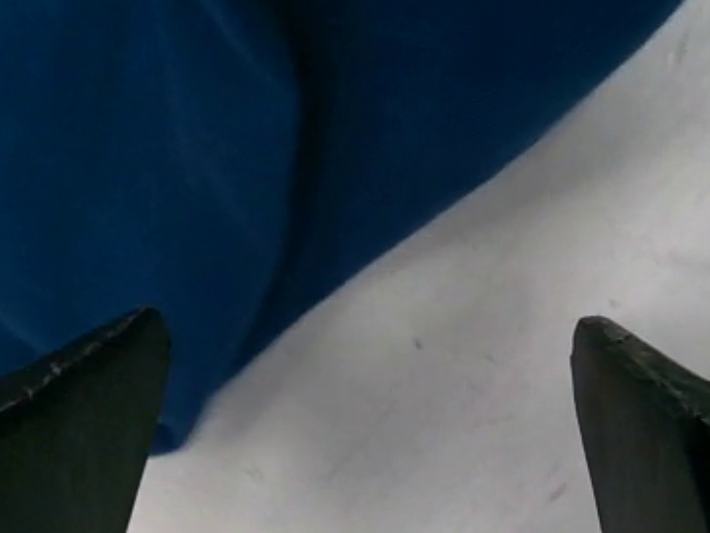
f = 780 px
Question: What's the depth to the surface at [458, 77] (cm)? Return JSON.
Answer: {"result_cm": 15.8}

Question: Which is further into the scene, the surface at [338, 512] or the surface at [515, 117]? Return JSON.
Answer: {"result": "surface at [338, 512]"}

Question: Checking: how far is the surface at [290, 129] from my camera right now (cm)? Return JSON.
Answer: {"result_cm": 16.6}

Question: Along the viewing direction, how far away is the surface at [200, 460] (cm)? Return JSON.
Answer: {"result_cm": 22.2}

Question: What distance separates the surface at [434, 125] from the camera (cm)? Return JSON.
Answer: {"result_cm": 16.3}

